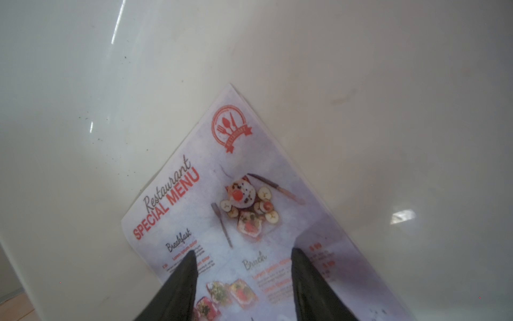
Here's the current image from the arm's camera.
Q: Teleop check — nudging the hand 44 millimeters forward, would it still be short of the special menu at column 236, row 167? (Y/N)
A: N
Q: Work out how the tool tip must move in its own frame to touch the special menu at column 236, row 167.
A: left 7 millimeters / up 38 millimeters / forward 27 millimeters
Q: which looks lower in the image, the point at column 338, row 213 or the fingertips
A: the fingertips
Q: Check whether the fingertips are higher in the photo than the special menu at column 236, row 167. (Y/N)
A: N
